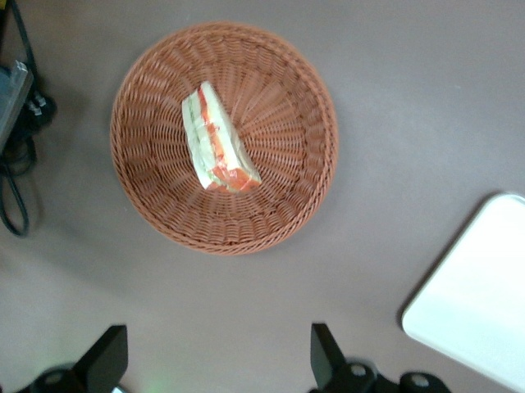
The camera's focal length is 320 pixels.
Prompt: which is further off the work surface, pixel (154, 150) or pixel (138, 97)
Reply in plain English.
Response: Of pixel (154, 150) and pixel (138, 97), pixel (138, 97) is higher.

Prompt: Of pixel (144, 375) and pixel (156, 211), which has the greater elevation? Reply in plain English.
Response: Of pixel (144, 375) and pixel (156, 211), pixel (156, 211) is higher.

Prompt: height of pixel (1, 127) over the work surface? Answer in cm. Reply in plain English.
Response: Relative to the work surface, the height of pixel (1, 127) is 8.0 centimetres.

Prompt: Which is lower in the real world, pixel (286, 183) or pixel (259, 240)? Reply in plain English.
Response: Of pixel (286, 183) and pixel (259, 240), pixel (286, 183) is lower.

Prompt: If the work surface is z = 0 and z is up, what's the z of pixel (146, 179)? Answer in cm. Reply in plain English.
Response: Pixel (146, 179) is 3.5 centimetres above the work surface.

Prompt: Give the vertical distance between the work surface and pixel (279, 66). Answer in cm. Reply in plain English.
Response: Relative to the work surface, the height of pixel (279, 66) is 4.1 centimetres.

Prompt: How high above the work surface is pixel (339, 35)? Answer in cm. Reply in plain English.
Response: Pixel (339, 35) is 0.0 centimetres above the work surface.

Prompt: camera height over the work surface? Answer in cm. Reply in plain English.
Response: The lens's height over the work surface is 46.3 centimetres.

